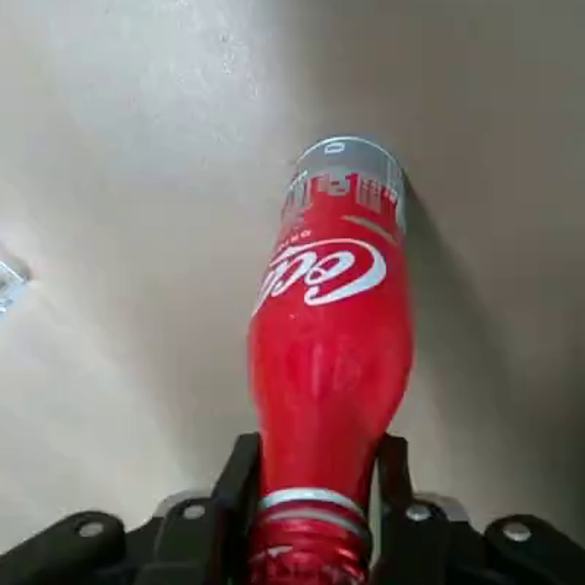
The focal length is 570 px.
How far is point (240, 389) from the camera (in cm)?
35.5
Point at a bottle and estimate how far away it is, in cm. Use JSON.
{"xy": [329, 340], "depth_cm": 15.2}
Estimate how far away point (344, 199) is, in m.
0.20
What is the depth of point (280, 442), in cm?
13.6
